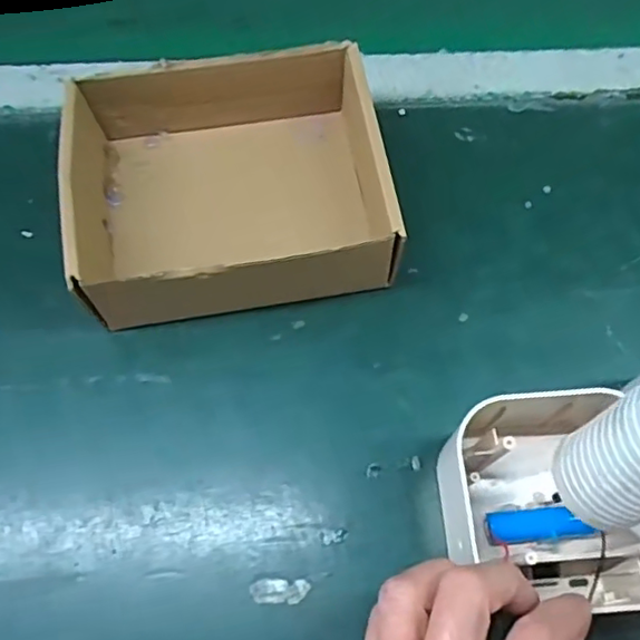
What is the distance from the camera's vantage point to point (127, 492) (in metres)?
0.33

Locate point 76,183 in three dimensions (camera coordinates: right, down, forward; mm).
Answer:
(-128, -71, 339)

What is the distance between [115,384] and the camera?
1.139 feet

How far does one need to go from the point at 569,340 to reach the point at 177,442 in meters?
0.22

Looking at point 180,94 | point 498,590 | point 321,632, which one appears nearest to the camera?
point 498,590

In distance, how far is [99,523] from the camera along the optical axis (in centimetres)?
31.9

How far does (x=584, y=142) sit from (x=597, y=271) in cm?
9.2

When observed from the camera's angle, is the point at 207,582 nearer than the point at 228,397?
Yes

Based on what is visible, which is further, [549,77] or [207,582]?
[549,77]

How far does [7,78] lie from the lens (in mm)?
417

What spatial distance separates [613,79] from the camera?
1.380 ft

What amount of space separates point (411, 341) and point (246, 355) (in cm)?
9.2

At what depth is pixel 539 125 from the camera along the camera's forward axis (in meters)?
0.42

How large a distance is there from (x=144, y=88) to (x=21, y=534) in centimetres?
24.8

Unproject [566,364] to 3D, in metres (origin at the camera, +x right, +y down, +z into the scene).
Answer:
(0.134, 0.024, 0.350)

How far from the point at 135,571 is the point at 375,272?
0.651 ft

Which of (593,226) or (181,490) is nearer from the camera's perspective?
(181,490)

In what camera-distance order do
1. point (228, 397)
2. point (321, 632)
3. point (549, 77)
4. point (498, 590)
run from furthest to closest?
point (549, 77) > point (228, 397) > point (321, 632) > point (498, 590)

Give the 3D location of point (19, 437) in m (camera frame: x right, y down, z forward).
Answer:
(-0.156, 0.061, 0.335)

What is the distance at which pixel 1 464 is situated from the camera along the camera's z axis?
32.9 centimetres

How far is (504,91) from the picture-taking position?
42.0cm

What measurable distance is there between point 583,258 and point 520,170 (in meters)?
0.07

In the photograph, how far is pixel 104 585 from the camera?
310mm
